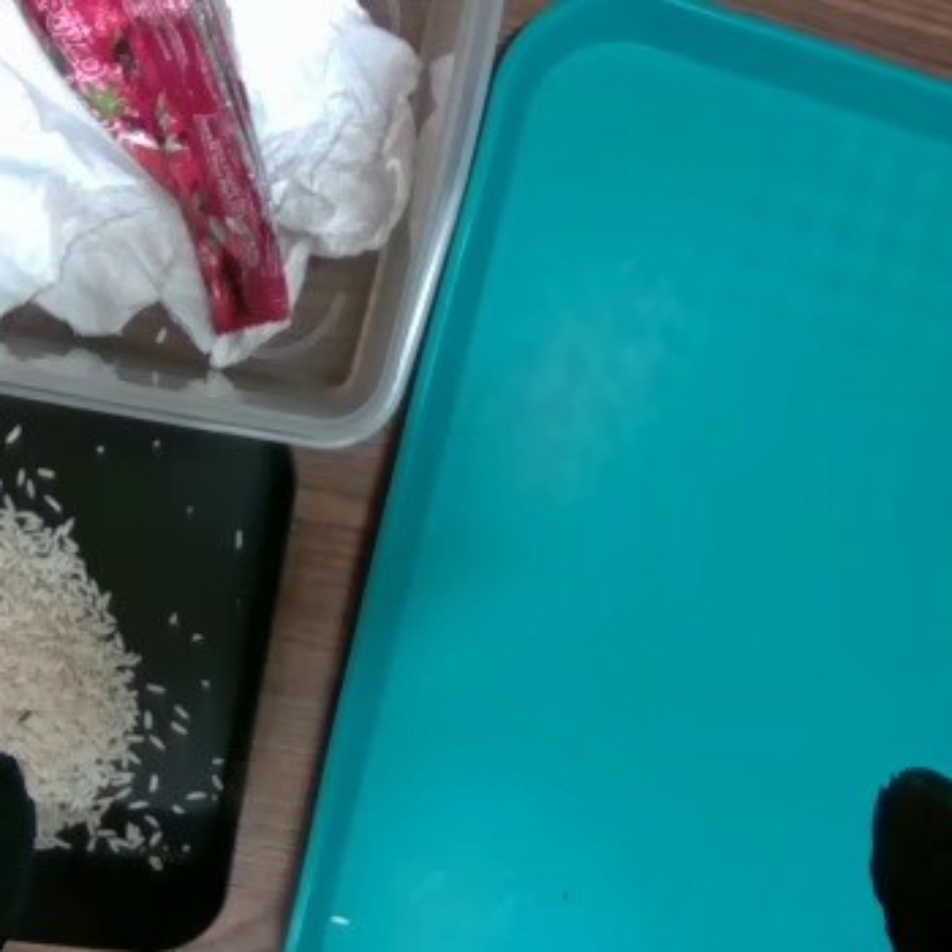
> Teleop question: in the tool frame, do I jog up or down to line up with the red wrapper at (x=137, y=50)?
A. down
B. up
B
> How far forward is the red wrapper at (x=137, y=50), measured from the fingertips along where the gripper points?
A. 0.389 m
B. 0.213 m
B
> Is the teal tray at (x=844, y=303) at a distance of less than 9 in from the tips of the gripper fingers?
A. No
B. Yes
A
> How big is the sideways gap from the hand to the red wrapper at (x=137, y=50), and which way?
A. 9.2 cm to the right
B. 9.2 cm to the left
B
